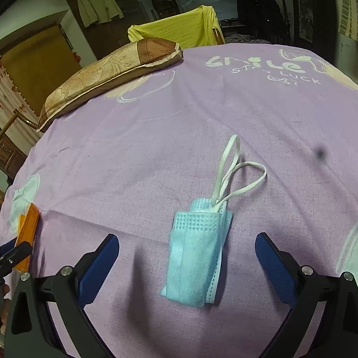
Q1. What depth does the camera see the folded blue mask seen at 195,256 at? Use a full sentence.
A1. In this image, the depth of the folded blue mask seen at 195,256 is roughly 8.8 centimetres.

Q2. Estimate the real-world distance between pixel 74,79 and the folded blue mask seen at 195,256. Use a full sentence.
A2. The 3D distance between pixel 74,79 and the folded blue mask seen at 195,256 comes to 63.2 centimetres.

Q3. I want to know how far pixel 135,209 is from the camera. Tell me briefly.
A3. Pixel 135,209 is at a depth of 15.3 centimetres.

